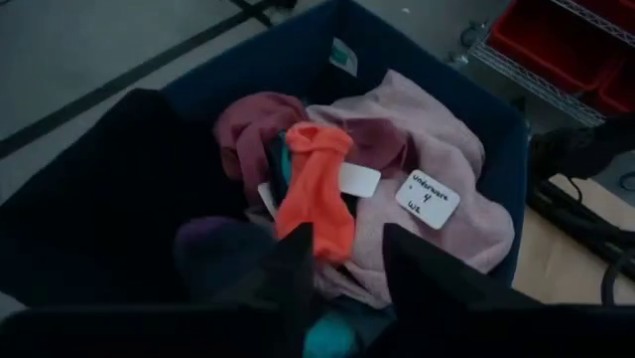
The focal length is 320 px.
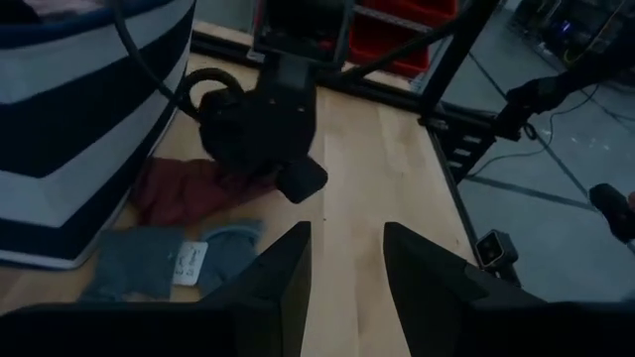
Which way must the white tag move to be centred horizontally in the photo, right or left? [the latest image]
right
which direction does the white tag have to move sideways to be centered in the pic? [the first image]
left
